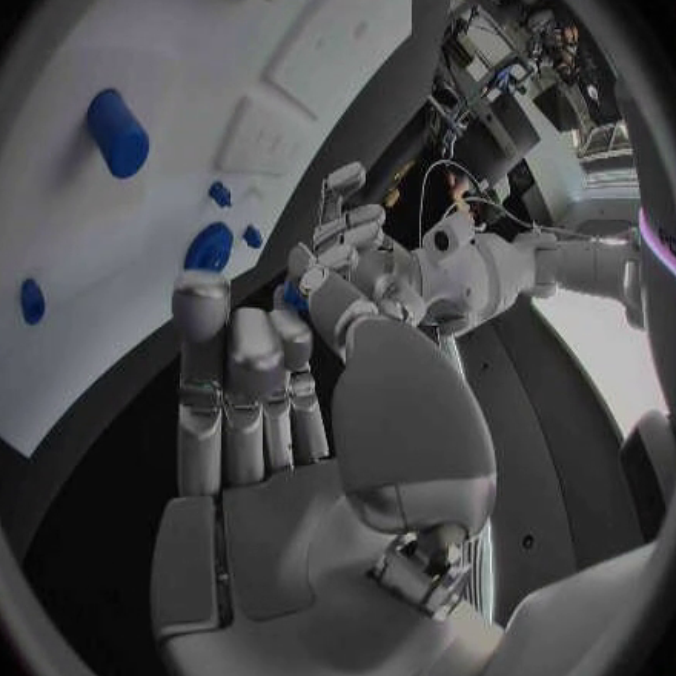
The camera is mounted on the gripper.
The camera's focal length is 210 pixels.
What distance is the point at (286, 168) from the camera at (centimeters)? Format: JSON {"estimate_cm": 20.6}
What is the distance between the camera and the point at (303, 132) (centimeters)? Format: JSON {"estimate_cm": 18.3}
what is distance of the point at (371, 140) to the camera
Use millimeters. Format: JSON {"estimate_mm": 381}
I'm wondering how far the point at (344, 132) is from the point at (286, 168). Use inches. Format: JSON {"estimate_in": 5.5}
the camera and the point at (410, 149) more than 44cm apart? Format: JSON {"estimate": true}
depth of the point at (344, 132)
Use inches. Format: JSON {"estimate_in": 10.6}
